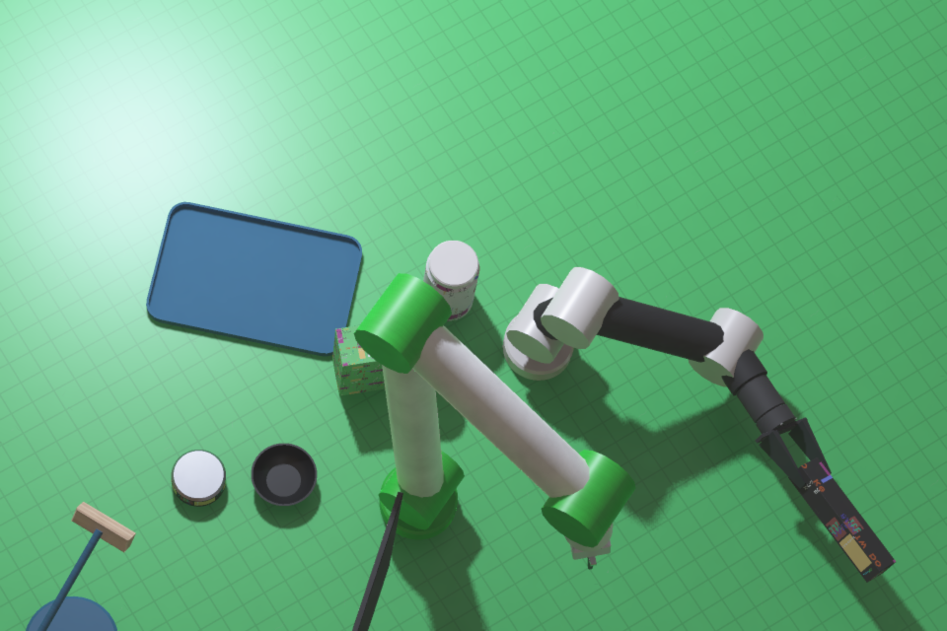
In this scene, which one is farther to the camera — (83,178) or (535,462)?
(83,178)

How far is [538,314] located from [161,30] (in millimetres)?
839

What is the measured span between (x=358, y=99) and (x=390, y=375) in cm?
88.9

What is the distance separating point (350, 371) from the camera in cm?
440.5

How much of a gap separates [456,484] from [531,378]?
26.2cm

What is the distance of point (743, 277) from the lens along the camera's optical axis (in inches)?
182.58

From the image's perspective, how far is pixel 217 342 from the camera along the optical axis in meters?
4.52

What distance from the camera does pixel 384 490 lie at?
4334 mm

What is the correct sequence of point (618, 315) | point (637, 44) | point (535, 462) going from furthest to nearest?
point (637, 44), point (618, 315), point (535, 462)

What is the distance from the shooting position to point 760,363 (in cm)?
444.1

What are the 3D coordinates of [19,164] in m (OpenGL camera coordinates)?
(-0.738, 0.246, -4.605)

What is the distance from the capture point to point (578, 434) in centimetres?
451.4

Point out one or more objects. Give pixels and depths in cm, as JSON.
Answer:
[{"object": "jar", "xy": [454, 275], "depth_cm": 443.4}, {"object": "box", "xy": [354, 365], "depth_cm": 438.4}]

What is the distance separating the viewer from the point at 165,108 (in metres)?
4.66

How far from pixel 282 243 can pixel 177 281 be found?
0.18 meters

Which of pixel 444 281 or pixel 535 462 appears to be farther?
pixel 444 281

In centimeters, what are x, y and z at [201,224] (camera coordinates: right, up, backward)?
(-44.0, 14.8, -459.0)

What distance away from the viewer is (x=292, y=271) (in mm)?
4573
